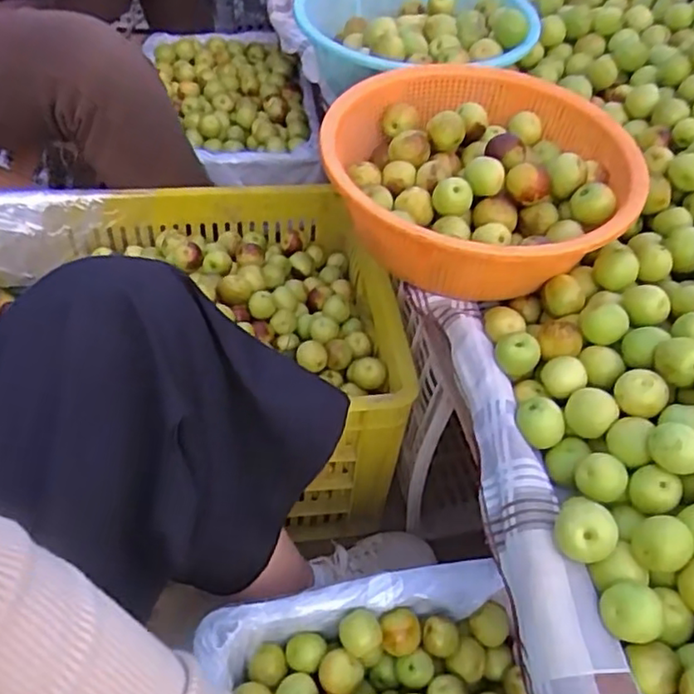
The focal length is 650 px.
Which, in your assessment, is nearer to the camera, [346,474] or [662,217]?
[662,217]

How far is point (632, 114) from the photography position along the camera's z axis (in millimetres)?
674

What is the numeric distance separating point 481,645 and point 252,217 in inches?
22.68

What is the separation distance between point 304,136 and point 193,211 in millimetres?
257

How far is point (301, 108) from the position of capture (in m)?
1.06

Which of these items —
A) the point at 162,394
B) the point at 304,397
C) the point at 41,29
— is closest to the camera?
the point at 162,394

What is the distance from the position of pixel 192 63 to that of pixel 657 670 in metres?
1.17

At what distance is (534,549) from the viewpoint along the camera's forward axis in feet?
1.34

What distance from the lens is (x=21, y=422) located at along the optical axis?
0.37m

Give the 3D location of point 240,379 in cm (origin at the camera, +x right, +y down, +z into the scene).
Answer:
(-7.8, 2.4, 47.8)

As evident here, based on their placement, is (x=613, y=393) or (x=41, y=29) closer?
(x=613, y=393)

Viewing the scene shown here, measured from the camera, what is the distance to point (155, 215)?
0.83 meters

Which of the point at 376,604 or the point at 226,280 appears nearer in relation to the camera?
the point at 376,604

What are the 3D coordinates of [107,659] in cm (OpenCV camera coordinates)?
(-11.4, 14.9, 31.0)

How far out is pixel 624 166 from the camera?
0.54 metres

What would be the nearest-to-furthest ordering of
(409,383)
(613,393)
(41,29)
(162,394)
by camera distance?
1. (162,394)
2. (613,393)
3. (409,383)
4. (41,29)

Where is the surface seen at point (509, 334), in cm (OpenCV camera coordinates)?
(12.3, -0.9, 49.5)

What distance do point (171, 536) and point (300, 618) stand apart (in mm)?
160

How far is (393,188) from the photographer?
0.57 m

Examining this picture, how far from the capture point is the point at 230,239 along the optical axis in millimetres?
822

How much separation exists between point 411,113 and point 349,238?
0.29 m

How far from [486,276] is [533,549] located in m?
0.20

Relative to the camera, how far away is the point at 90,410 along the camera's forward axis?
14.78 inches
